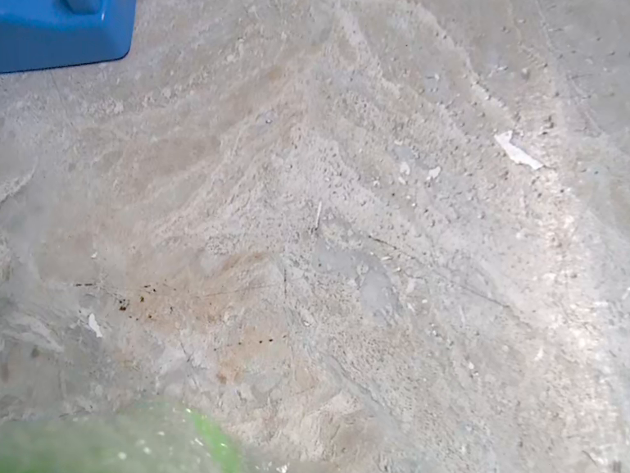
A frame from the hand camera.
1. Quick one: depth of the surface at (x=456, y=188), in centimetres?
26
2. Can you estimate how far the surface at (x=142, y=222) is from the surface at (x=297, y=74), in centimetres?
10
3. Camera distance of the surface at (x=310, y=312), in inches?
10
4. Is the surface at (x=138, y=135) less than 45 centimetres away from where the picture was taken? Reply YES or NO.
YES
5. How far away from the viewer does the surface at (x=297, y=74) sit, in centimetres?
27
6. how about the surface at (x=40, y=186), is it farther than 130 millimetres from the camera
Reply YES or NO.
YES
